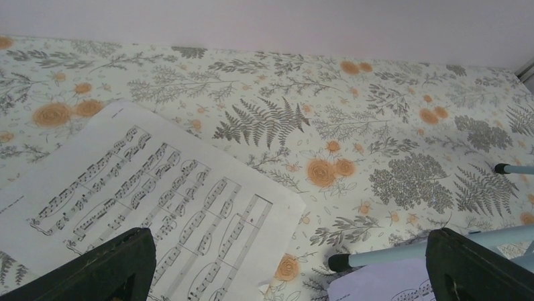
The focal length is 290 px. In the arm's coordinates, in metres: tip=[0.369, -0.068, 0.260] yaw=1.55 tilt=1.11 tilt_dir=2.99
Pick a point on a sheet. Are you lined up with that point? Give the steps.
Sheet: pixel (135, 175)
Going straight down, the gripper lands: below the picture
Offset right in the picture ≈ -0.131 m
Offset up in the picture ≈ 0.149 m
Picture right, in the arm's axes = (cos(yaw), sin(yaw)) = (cos(1.55), sin(1.55)) = (0.021, 1.000)
Picture up, in the arm's axes = (-sin(yaw), cos(yaw)) = (-1.000, 0.021)
Move = offset right × picture right + offset up × picture up = -0.131 × (0.021, 1.000) + 0.149 × (-1.000, 0.021) = (-0.152, -0.128) m
Target = tip + move = (0.369, -0.068) + (-0.152, -0.128) = (0.217, -0.196) m
Length of the move = √((-0.152)² + (-0.128)²) = 0.199 m
Lined up (within 0.02 m)? 0.199 ≥ 0.02, so no
